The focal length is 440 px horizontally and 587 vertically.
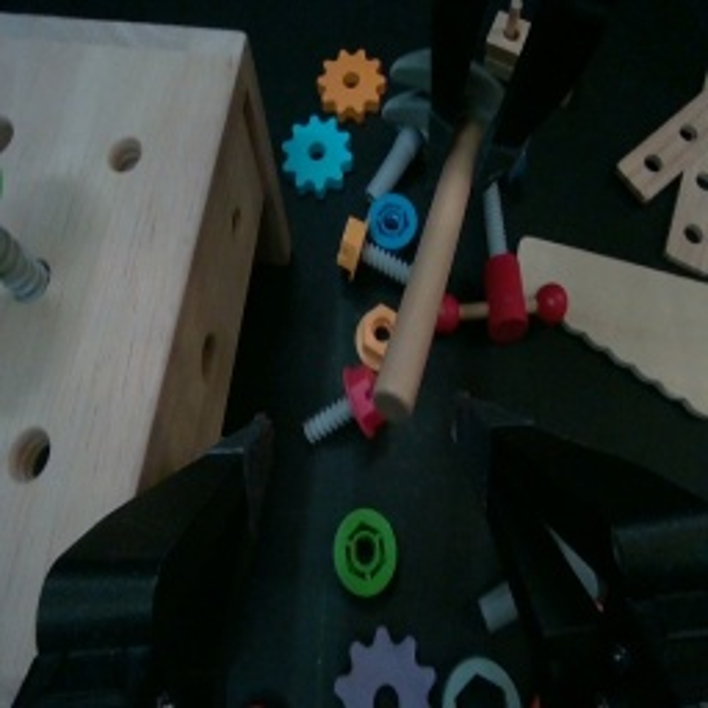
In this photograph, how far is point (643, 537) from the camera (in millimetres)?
72

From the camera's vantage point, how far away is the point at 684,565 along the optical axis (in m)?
0.07

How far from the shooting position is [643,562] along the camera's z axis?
0.07m

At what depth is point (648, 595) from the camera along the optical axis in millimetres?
71
